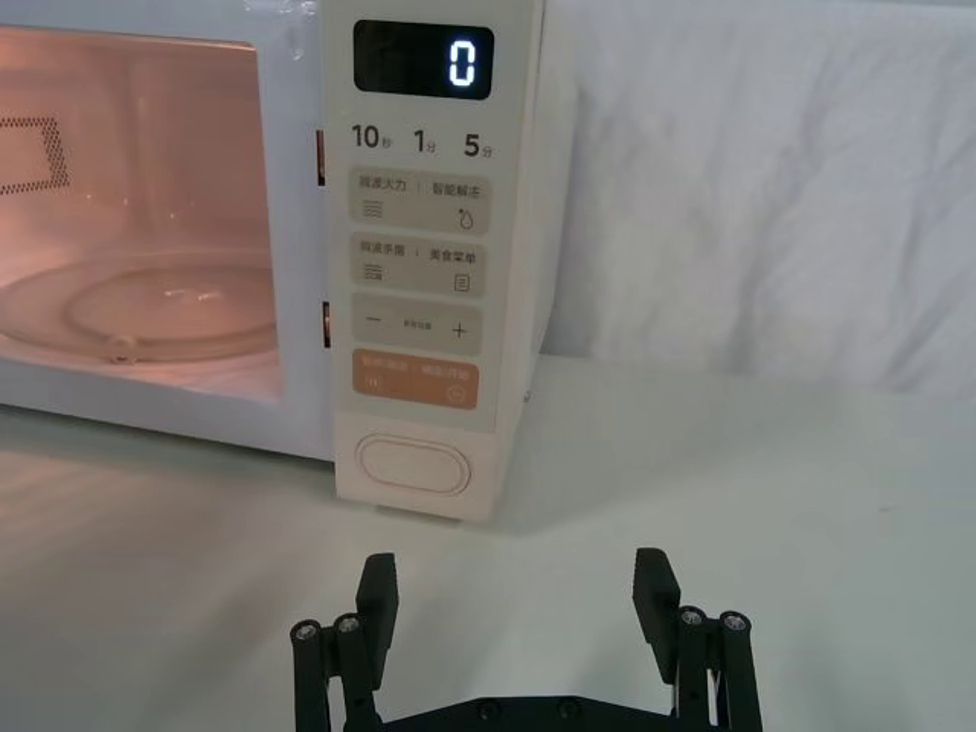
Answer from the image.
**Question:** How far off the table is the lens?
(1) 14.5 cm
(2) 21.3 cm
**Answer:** (2) 21.3 cm

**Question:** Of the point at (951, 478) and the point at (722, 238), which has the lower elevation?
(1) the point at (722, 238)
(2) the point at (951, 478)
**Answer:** (2) the point at (951, 478)

